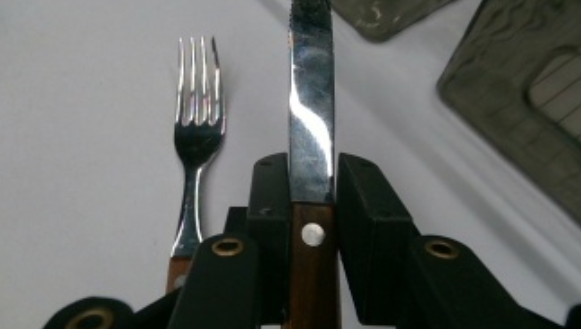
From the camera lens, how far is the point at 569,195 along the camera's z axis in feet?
0.533

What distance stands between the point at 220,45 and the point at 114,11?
0.072 meters

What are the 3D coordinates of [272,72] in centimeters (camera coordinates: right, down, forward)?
(-0.9, -4.8, 20.2)

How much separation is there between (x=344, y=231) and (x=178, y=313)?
0.044m

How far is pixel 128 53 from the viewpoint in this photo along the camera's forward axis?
8.20 inches

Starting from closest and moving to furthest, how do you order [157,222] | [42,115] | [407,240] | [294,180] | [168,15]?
[407,240] → [294,180] → [157,222] → [42,115] → [168,15]

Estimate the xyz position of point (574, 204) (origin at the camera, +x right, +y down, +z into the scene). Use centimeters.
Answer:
(11.5, 1.6, 16.2)

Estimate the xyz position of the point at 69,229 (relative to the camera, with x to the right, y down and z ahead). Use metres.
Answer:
(-0.094, 0.028, 0.162)

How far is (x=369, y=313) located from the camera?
0.076 meters

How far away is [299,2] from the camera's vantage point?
0.121m

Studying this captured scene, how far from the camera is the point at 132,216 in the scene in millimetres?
165

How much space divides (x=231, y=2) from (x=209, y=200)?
0.125m

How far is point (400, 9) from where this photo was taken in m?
0.197

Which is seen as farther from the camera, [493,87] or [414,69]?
[414,69]

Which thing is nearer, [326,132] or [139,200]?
[326,132]

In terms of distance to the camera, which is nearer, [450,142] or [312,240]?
[312,240]

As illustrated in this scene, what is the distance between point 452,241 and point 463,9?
196 mm

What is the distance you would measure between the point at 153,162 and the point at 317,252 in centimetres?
11.7

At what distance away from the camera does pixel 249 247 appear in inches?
2.71

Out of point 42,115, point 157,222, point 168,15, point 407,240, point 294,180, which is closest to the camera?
point 407,240

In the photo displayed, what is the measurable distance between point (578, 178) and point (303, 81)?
12.1cm

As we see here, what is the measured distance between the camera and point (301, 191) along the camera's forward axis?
94 millimetres

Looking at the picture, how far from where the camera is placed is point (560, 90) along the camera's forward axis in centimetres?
14.2
